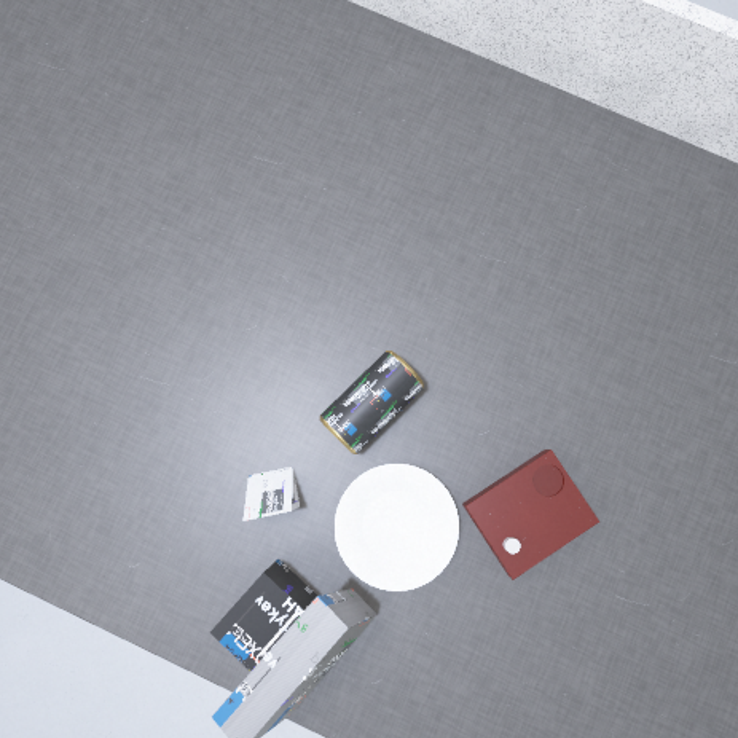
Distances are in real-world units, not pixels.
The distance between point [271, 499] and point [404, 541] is 17.2 cm.
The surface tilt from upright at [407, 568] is 65°.
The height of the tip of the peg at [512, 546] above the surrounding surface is 1.4 cm.
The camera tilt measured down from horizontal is 81°.
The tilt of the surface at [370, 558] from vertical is 66°.
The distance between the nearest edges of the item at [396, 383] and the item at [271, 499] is 6.7 cm.
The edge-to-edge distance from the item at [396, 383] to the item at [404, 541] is 2.6 cm.
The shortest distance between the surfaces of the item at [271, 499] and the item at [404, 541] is 4.7 cm.
